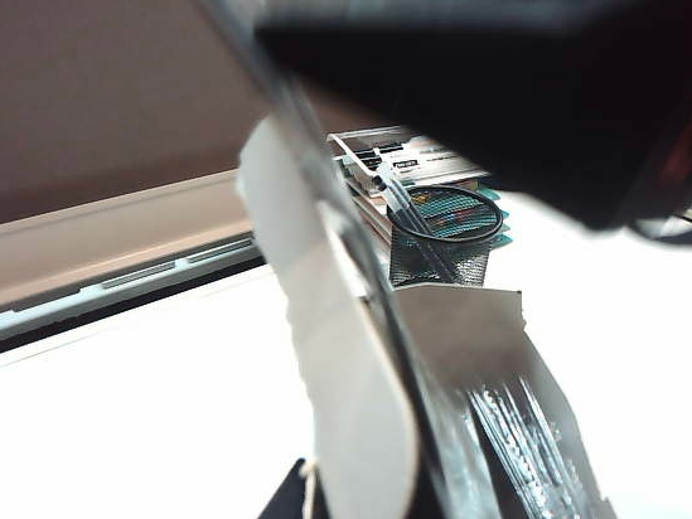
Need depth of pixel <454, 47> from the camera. about 10.9 cm
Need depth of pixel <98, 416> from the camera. about 39.7 cm
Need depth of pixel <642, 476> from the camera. about 35.9 cm
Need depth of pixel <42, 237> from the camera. about 50.9 cm
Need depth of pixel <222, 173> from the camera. about 58.1 cm
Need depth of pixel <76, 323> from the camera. about 47.5 cm
